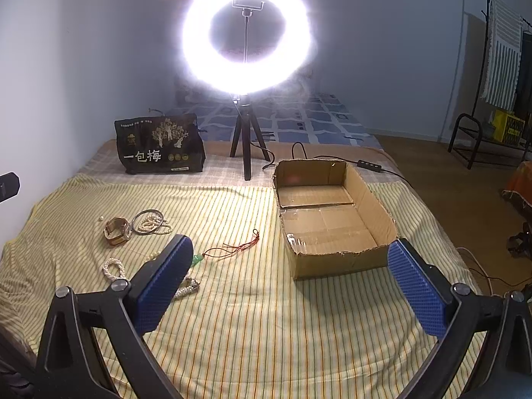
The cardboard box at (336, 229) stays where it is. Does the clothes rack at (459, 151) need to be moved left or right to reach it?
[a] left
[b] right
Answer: a
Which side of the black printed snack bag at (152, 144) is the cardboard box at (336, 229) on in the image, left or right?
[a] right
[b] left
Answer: a
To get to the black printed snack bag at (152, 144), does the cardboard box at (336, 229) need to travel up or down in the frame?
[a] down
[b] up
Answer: b
